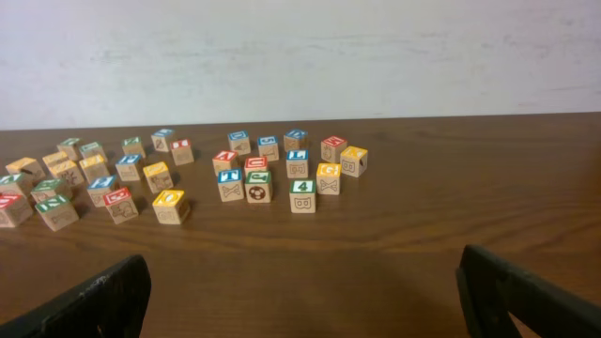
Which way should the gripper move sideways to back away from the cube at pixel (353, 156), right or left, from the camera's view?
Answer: Left
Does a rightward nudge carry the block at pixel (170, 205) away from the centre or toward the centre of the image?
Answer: Toward the centre
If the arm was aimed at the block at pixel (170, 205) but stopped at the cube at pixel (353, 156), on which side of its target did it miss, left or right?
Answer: Right
